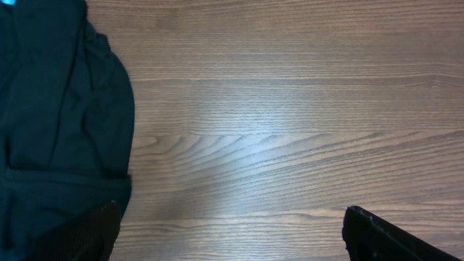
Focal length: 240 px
distance from fingertips to the black garment at pixel x=67, y=97 (m): 0.324
